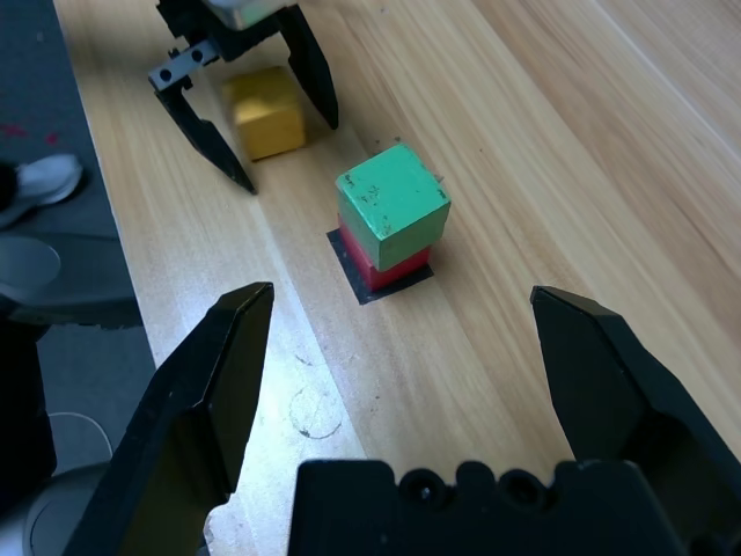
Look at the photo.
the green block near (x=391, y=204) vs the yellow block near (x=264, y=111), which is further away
yellow block
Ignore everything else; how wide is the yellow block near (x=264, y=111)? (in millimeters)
43
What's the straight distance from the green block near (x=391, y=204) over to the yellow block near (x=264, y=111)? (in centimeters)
11.9
